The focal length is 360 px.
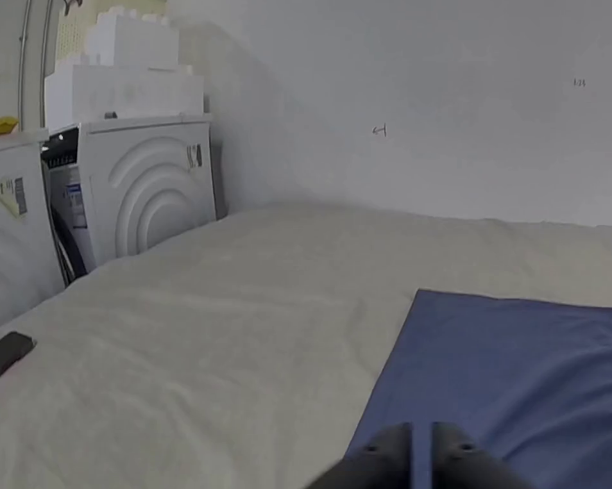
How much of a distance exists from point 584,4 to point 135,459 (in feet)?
4.776

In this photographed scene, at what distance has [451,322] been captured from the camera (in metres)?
0.434

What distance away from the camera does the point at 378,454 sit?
0.271 ft

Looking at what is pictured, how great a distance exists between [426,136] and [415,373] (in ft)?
3.028

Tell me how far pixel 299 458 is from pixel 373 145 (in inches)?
41.65

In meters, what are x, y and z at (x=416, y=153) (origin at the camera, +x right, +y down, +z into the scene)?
(0.343, -0.299, 1.118)

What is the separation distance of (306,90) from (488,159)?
2.157ft

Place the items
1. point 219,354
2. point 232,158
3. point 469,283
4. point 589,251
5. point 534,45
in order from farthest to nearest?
point 232,158
point 534,45
point 589,251
point 469,283
point 219,354

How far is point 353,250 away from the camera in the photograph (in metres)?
0.738

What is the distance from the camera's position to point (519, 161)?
3.223ft

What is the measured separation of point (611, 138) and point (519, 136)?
12.44 inches

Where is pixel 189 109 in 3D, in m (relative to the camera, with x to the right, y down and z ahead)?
(-0.433, -0.468, 1.231)

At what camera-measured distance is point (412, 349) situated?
15.45 inches

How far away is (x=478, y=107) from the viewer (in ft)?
3.268

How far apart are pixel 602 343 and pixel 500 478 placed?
408 mm

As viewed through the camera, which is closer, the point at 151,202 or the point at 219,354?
the point at 219,354

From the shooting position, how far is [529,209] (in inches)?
39.60

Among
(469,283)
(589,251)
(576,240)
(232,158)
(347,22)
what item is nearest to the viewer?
(469,283)

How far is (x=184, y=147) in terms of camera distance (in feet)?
3.778

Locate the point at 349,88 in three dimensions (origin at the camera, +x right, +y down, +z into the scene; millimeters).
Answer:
(120, -520, 1151)

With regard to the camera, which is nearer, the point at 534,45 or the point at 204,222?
the point at 534,45

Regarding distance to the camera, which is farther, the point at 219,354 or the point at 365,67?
the point at 365,67

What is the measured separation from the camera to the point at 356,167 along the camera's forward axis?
1.214 m
